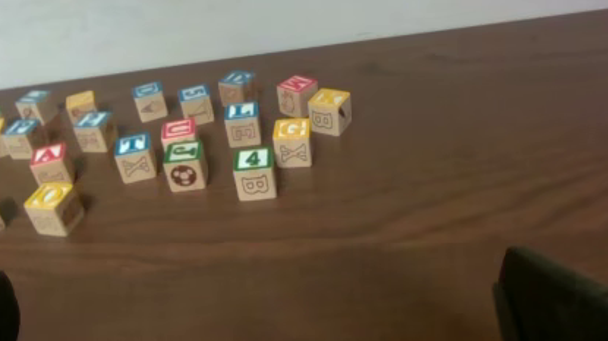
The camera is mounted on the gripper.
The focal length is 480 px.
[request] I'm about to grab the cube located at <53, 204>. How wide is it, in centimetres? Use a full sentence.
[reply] A grasp on the cube located at <53, 204> requires a jaw opening of about 3.9 cm.
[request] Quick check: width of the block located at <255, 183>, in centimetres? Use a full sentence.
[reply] Measured across, the block located at <255, 183> comes to 3.0 cm.
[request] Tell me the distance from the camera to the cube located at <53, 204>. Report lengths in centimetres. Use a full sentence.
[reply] The cube located at <53, 204> is at a depth of 36.3 cm.
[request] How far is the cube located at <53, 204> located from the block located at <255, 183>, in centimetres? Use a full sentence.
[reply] The vector from the cube located at <53, 204> to the block located at <255, 183> has a length of 15.6 cm.
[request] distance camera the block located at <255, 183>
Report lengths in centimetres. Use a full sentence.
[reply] From the viewpoint of this photo, the block located at <255, 183> is 37.0 cm away.
